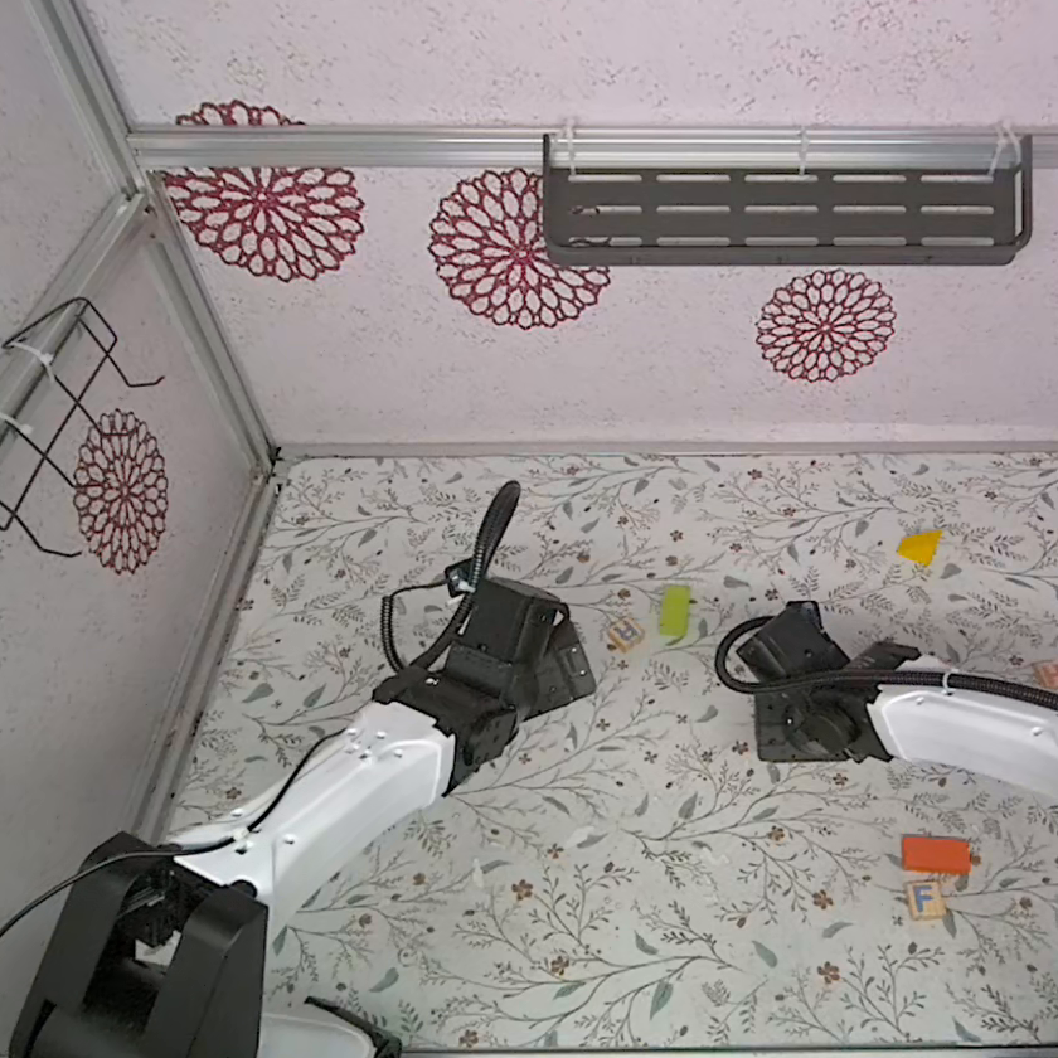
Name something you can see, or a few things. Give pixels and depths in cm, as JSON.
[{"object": "yellow triangle wood block", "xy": [925, 548], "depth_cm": 112.1}]
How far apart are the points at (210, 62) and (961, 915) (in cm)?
106.9
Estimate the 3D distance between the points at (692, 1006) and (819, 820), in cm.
21.1
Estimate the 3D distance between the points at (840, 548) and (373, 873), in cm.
62.9
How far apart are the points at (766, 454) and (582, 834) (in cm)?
56.9
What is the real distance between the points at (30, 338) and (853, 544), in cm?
86.4
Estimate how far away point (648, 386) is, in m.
1.217
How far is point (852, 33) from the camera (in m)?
0.884
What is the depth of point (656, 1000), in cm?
81.6
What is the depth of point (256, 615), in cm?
108.7
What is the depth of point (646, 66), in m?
0.902
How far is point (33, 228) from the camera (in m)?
0.834
